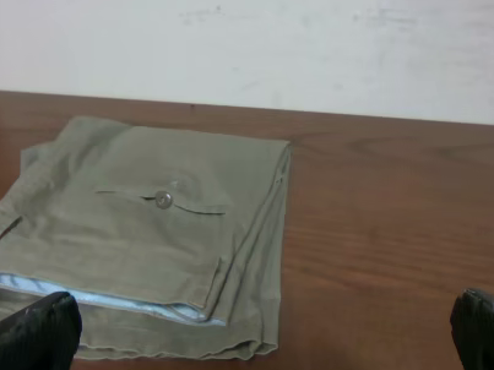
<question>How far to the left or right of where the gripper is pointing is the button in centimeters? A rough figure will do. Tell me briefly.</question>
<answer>10 centimetres left, roughly.</answer>
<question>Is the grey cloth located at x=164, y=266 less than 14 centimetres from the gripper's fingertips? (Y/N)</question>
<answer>N</answer>
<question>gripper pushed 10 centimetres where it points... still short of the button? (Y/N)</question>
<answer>Y</answer>
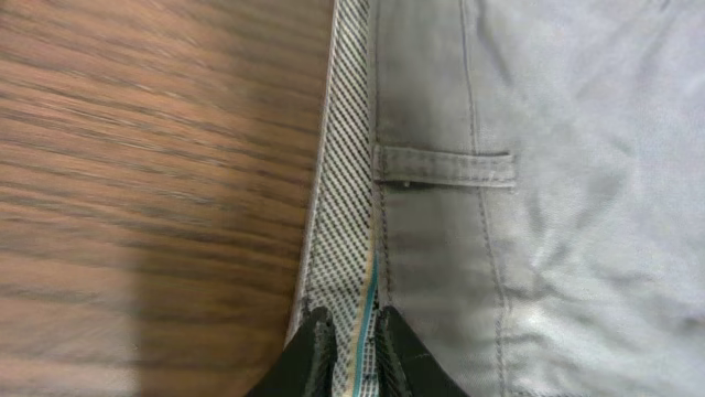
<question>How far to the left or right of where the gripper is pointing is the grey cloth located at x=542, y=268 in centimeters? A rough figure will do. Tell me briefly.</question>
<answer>7 centimetres right, roughly.</answer>
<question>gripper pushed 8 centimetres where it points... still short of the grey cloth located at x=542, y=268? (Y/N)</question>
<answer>N</answer>
